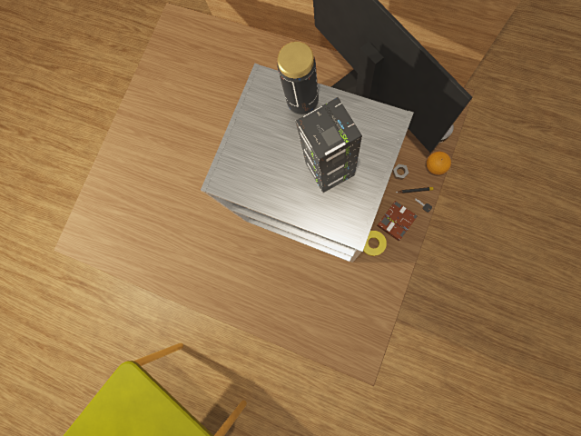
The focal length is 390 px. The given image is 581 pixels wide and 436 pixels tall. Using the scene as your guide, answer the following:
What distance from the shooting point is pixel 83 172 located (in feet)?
6.49

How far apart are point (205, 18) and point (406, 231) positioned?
37.38 inches

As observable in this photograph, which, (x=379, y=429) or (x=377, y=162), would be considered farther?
(x=379, y=429)

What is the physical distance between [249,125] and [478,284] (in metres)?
1.35

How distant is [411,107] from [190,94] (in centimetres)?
70.3

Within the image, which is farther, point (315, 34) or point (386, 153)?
point (315, 34)

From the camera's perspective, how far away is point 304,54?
63.5cm

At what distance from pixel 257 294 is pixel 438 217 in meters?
1.00

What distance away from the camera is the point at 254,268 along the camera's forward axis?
3.759ft

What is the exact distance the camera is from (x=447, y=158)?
107.9 cm

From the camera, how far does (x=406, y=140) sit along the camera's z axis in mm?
1158

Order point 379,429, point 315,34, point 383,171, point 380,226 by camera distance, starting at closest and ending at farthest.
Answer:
point 383,171, point 380,226, point 315,34, point 379,429

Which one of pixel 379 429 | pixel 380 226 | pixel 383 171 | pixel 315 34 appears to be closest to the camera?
pixel 383 171

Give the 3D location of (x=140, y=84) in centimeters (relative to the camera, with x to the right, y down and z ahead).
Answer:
(-49.5, -43.8, 128.8)

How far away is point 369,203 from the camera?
0.73 meters

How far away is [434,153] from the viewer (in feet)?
3.58

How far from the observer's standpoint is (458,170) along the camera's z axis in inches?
69.68

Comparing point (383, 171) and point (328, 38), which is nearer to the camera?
point (383, 171)

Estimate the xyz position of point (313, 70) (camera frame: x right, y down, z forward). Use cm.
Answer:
(3.8, -24.5, 65.0)

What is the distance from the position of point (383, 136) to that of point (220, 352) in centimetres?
135.1

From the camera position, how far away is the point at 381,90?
1.04 metres

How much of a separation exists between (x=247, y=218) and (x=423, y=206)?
507mm

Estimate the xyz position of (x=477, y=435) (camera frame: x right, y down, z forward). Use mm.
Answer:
(761, 882, 1586)
